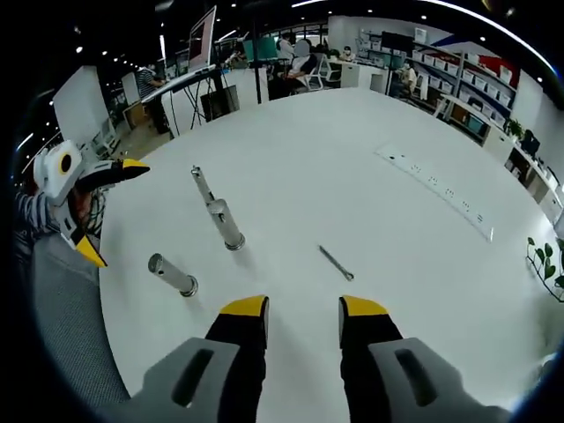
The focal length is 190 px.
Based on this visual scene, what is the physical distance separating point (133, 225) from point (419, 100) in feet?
15.211

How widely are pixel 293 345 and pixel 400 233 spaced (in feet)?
0.619

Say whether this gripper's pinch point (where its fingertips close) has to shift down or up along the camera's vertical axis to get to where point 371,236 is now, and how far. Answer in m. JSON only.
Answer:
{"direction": "up", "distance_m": 0.035}

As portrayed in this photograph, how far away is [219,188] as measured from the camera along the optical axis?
288 mm

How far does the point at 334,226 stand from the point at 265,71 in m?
2.102

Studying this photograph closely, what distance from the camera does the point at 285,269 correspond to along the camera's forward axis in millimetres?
198

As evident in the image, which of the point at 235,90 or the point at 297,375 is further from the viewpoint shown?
the point at 235,90

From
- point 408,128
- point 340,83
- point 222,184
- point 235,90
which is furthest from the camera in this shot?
point 340,83

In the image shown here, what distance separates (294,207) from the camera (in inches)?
9.99

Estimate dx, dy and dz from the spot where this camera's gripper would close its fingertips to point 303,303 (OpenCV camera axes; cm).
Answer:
(0.7, 2.7, 4.7)

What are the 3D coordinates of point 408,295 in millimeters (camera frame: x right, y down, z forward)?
(129, 90, 166)

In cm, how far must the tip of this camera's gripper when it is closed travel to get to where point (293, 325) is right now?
5.6

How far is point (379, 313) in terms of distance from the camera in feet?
0.260

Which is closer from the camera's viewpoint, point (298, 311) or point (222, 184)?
point (298, 311)

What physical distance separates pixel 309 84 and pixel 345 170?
229.9 cm

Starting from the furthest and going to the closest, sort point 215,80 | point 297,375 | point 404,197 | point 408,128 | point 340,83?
point 340,83, point 215,80, point 408,128, point 404,197, point 297,375

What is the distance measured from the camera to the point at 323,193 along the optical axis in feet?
0.886

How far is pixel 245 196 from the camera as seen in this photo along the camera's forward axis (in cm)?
27.3

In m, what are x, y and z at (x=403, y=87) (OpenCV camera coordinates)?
(2.227, -2.588, 2.615)

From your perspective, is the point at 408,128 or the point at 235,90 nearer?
the point at 408,128

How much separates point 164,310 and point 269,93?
2309 mm

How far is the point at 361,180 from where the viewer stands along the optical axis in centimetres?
28.8

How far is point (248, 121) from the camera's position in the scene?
0.467m

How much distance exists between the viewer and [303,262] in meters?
0.203

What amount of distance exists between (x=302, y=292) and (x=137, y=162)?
290 millimetres

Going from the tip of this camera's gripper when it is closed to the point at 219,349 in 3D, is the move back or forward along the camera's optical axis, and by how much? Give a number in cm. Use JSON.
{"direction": "back", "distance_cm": 7.0}

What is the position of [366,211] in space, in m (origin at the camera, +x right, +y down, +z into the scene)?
(0.101, -0.005, 0.245)
